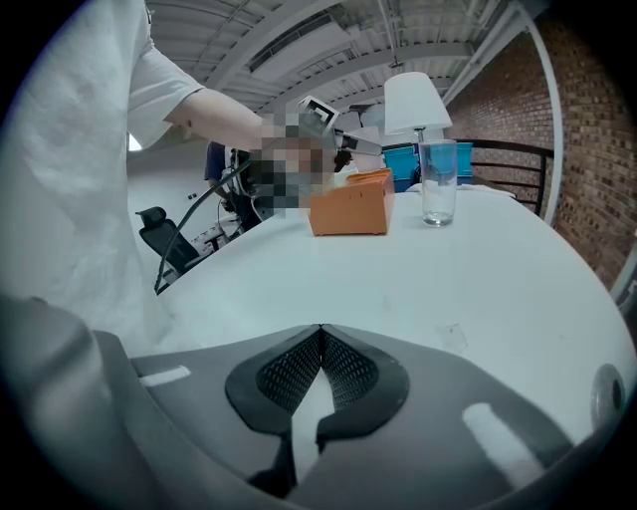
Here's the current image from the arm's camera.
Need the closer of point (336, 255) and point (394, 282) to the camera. point (394, 282)
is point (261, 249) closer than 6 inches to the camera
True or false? false
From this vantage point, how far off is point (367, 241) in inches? 9.1
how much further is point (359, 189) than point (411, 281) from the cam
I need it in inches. 2.9
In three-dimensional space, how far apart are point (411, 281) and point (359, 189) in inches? 5.8
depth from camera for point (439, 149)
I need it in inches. 6.0
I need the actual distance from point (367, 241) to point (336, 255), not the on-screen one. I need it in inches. 2.2
